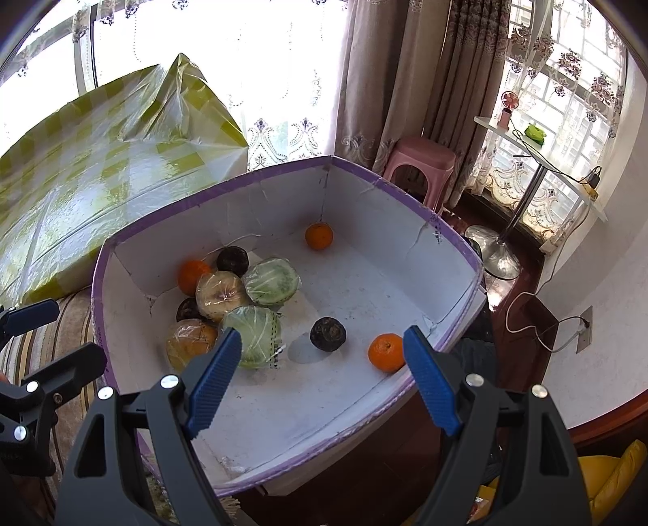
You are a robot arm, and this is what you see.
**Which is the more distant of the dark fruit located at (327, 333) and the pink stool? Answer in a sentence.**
Seen from the camera, of the dark fruit located at (327, 333) and the pink stool the further one is the pink stool.

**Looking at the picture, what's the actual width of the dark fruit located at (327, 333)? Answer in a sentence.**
The dark fruit located at (327, 333) is approximately 3.6 centimeters in width.

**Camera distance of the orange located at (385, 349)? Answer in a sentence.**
In camera coordinates, the orange located at (385, 349) has a depth of 23.3 centimeters.

